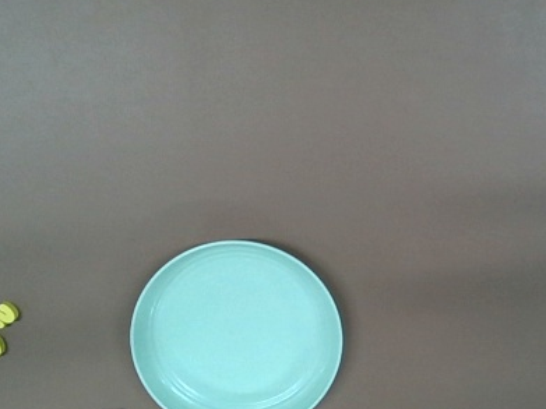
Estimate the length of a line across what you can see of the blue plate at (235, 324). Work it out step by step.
True span ≈ 19.7 cm
Edges: (131, 338), (341, 338)
Span in the image = 341 - 131 = 210 px
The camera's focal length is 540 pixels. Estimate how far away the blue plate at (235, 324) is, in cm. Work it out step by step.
Depth = focal length · true span / span in the image = 540 · 19.7 / 210 = 50.7 cm
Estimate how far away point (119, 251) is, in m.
0.51
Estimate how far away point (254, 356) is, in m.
0.54
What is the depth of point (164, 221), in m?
0.51
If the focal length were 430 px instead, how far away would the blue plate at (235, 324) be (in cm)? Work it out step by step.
Depth = focal length · true span / span in the image = 430 · 19.7 / 210 = 40.3 cm
